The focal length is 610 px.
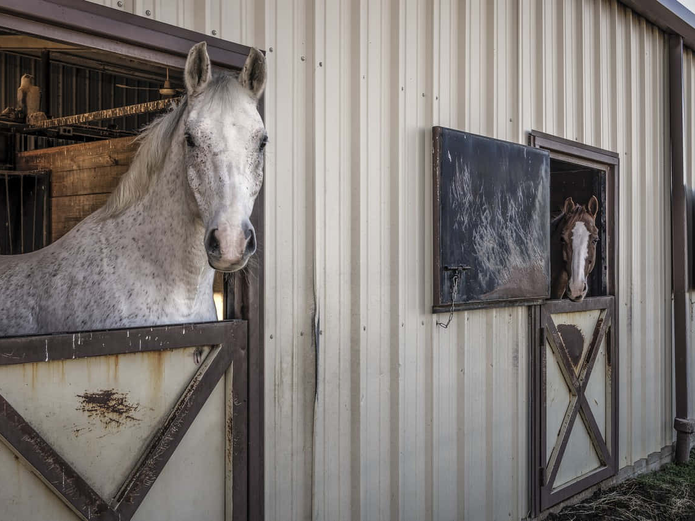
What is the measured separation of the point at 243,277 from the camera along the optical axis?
2.20m

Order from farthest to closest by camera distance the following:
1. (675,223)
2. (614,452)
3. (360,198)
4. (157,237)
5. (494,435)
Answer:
1. (675,223)
2. (614,452)
3. (494,435)
4. (360,198)
5. (157,237)

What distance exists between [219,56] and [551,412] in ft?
9.66

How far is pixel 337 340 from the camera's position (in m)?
2.57

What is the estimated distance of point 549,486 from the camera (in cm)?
376

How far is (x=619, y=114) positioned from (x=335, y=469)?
355 cm

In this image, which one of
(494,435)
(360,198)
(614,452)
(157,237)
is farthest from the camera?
(614,452)

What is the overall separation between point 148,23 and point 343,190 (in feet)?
3.33

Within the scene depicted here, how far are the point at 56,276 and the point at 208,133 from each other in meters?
0.80

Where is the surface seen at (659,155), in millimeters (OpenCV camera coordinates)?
(2590, -876, 5163)

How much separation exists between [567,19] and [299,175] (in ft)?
8.66

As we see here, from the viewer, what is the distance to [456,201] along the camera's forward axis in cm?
304

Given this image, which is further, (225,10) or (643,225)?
(643,225)

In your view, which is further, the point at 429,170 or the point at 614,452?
the point at 614,452

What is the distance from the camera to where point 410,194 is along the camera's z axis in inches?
114

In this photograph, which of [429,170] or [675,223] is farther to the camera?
[675,223]

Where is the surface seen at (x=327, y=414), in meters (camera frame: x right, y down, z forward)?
(-0.08, 0.63, 2.52)

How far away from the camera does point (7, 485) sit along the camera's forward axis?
1.59m

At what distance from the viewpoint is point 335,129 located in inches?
101

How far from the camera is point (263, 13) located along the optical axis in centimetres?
227

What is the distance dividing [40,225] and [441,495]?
2.71m

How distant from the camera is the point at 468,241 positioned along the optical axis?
3.11 m

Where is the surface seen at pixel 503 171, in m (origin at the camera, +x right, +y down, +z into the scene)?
(0.84, -0.48, 3.32)
